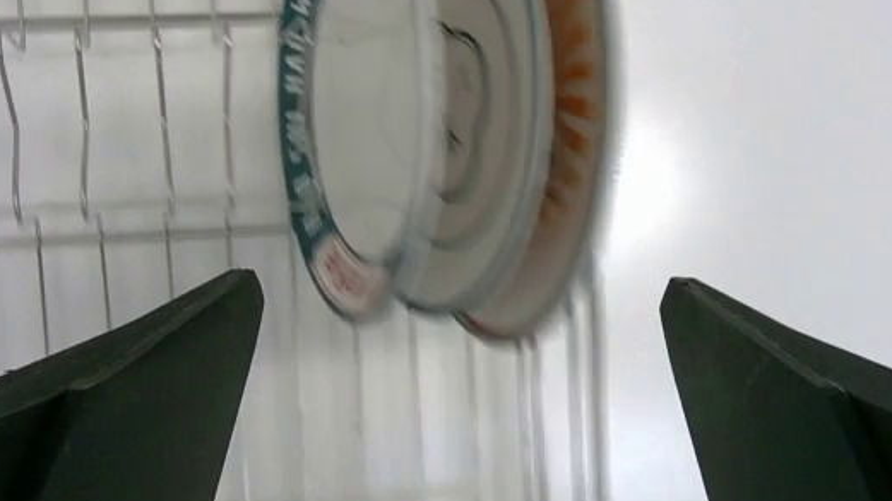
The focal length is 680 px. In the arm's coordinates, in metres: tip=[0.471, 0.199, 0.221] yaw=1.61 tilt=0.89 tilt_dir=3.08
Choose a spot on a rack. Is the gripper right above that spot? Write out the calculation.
Rack: pixel (96, 171)
Where the gripper would land: (407, 241)
Offset right in the picture ~ -0.167 m
Offset up in the picture ~ 0.040 m
Picture right, in the arm's axes = (cos(yaw), sin(yaw)) = (cos(1.61), sin(1.61)) = (-0.039, 0.999)
Picture up, in the arm's axes = (-sin(yaw), cos(yaw)) = (-0.999, -0.039)
Move = offset right * picture right + offset up * picture up = -0.167 * (-0.039, 0.999) + 0.040 * (-0.999, -0.039) = (-0.033, -0.168) m
New position = tip + move = (0.471, 0.199) + (-0.033, -0.168) = (0.438, 0.031) m
Length of the move = sqrt((-0.033)**2 + (-0.168)**2) = 0.171 m
Lined up (within 0.02 m)? 0.171 >= 0.02, so no
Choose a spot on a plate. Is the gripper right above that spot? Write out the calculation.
Plate: pixel (492, 12)
Where the gripper would land: (407, 241)
Offset right in the picture ~ 0.020 m
Offset up in the picture ~ 0.081 m
Picture right, in the arm's axes = (cos(yaw), sin(yaw)) = (cos(1.61), sin(1.61)) = (-0.039, 0.999)
Picture up, in the arm's axes = (-sin(yaw), cos(yaw)) = (-0.999, -0.039)
Move = offset right * picture right + offset up * picture up = 0.020 * (-0.039, 0.999) + 0.081 * (-0.999, -0.039) = (-0.082, 0.017) m
New position = tip + move = (0.471, 0.199) + (-0.082, 0.017) = (0.389, 0.216) m
Length of the move = sqrt((-0.082)**2 + 0.017**2) = 0.084 m
Lined up (within 0.02 m)? 0.084 >= 0.02, so no
